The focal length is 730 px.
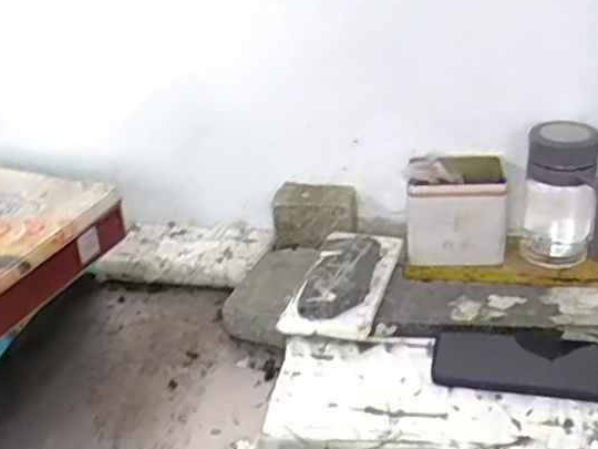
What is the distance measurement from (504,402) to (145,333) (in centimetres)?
44.1

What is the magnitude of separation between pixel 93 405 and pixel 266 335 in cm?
20.5

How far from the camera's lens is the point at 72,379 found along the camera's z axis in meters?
0.840

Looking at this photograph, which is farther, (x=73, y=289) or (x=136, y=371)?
(x=73, y=289)

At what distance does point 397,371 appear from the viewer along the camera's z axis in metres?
0.758

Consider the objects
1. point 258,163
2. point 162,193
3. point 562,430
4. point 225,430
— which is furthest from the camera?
point 162,193

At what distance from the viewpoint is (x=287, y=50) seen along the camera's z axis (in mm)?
953

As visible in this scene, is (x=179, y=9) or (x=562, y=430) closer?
(x=562, y=430)

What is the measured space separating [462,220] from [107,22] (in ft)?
1.894

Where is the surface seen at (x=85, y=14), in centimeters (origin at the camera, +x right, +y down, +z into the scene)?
(-30.7, -30.2, 105.7)

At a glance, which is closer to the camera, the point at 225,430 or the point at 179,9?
the point at 225,430

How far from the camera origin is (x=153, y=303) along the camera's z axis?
3.175ft

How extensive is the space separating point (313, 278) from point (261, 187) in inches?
11.87

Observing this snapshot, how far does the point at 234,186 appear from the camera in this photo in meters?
1.129

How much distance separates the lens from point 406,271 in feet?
3.092

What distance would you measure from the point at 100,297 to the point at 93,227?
0.582ft

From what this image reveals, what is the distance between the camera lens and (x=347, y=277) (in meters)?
0.825

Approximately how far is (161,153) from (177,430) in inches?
20.77

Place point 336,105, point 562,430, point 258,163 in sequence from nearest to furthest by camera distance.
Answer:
1. point 562,430
2. point 336,105
3. point 258,163

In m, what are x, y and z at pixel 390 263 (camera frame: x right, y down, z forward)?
(0.110, 0.047, 0.881)

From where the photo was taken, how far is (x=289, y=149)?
1.038 metres

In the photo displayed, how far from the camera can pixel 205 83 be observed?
1055 mm

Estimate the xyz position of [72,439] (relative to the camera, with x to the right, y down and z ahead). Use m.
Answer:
(-0.228, 0.216, 0.743)
